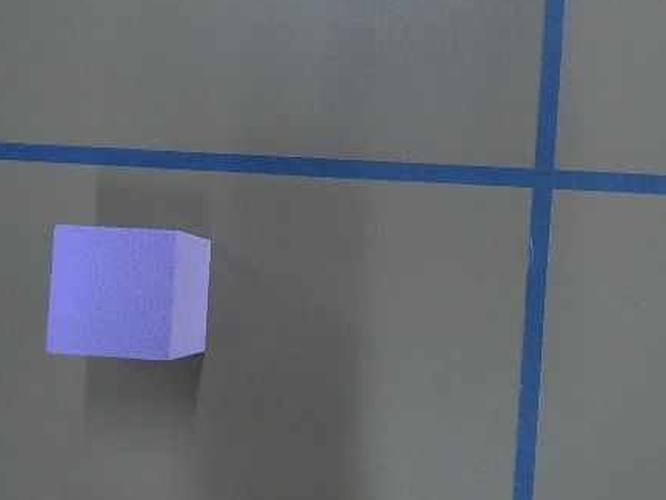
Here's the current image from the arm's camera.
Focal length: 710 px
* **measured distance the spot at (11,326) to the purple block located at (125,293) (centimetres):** 11
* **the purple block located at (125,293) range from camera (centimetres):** 33
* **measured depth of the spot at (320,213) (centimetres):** 38
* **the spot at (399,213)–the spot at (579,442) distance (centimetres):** 15
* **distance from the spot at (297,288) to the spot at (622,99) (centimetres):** 20
